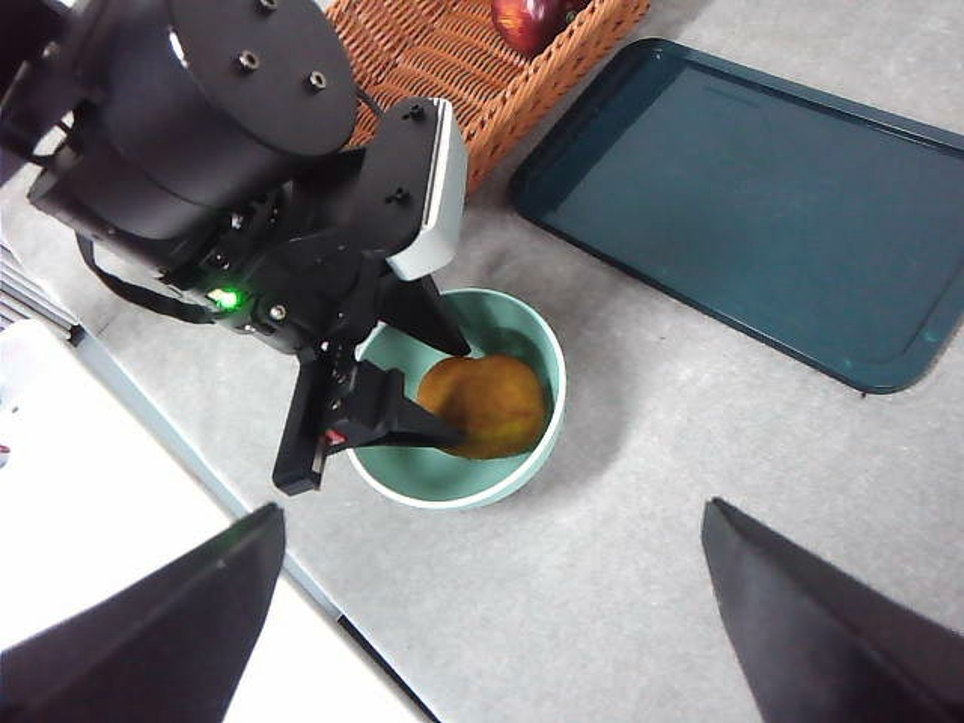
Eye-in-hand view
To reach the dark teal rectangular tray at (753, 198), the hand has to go right.
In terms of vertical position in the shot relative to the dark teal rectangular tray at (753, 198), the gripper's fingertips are further down.
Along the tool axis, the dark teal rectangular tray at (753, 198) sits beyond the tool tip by 0.30 m.
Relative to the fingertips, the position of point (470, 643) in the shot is lower.
